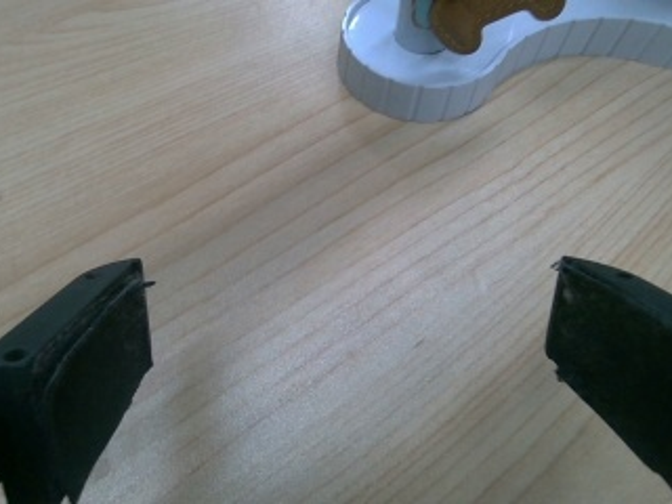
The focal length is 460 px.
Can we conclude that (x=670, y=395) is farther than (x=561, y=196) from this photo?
No

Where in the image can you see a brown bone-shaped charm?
(484, 17)

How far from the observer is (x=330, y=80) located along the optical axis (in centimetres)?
16.8

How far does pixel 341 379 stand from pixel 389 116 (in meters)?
0.092

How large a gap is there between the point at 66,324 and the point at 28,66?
0.502 ft

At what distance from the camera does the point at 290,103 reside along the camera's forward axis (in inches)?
6.36

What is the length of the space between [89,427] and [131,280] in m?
0.025

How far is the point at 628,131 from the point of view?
16.3 centimetres

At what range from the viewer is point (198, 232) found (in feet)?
0.444

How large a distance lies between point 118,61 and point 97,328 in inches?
5.45

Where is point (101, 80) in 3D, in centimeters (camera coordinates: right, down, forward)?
(-8.7, -6.4, 16.3)

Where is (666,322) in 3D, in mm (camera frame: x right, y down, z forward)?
(48, 10, 70)

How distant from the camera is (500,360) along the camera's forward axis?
123 mm

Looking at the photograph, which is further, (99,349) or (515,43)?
(515,43)

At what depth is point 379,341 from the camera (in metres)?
0.123

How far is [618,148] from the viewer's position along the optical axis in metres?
0.160

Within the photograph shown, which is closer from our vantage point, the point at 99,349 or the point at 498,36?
the point at 99,349

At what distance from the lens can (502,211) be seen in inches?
5.71
